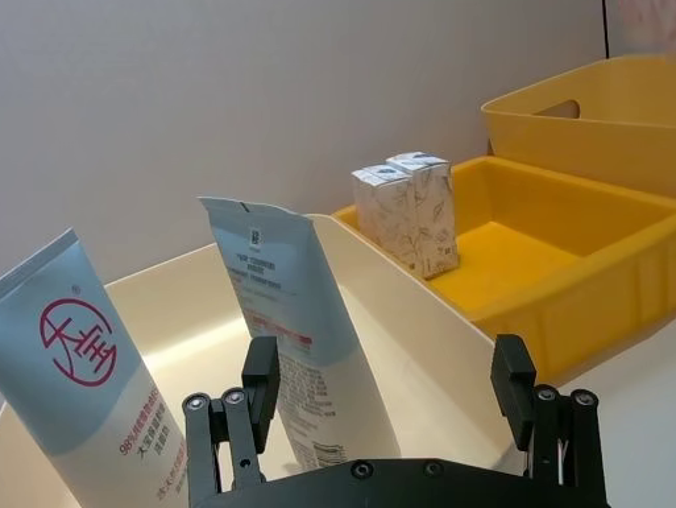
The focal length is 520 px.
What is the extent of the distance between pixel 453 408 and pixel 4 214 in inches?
14.49

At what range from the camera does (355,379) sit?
21.0cm

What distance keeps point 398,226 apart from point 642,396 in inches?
8.54

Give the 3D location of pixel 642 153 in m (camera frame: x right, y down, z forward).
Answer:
(0.207, -0.068, 0.338)

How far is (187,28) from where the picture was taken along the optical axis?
41.8 centimetres

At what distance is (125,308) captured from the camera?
460 mm

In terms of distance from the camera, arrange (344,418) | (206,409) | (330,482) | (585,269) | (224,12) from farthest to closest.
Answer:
(224,12)
(585,269)
(344,418)
(206,409)
(330,482)

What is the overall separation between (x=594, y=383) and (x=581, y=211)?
0.154m

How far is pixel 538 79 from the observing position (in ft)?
1.766

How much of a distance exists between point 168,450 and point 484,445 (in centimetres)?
16.3

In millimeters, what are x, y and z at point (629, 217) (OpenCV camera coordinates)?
(207, -26, 355)

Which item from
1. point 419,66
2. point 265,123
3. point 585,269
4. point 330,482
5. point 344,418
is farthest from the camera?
point 419,66

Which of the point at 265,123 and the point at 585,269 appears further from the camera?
the point at 265,123

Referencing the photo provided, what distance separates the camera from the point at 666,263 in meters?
0.310

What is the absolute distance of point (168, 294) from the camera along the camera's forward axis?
0.469 m

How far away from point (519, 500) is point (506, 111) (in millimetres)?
483

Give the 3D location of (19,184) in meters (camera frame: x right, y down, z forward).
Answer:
(-0.246, -0.054, 0.414)

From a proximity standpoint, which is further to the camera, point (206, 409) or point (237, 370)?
point (237, 370)

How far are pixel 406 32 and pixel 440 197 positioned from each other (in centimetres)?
16.4

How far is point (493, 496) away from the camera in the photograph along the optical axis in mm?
111

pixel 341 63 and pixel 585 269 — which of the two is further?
pixel 341 63

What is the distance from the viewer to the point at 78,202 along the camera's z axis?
0.432 m

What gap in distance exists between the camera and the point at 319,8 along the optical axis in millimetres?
446
